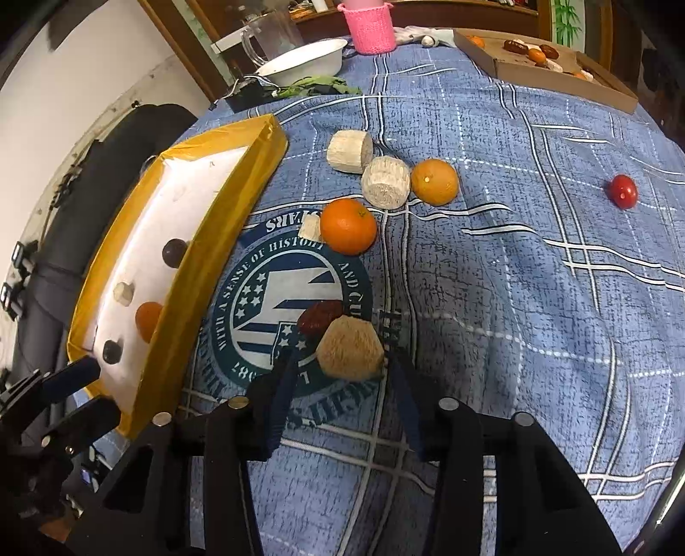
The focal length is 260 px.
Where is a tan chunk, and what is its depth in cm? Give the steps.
Location: (350, 350)
Edges: (319, 341), (383, 356)
Span in the image = sqrt((383 - 319)^2 + (356 - 341)^2) = 66 px
Actual span ≈ 2.9 cm
Distance from the camera = focal length * actual span / span in the image = 260 * 2.9 / 66 = 11.4 cm
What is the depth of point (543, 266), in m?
0.111
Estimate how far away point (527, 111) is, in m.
0.179
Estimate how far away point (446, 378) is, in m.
0.113
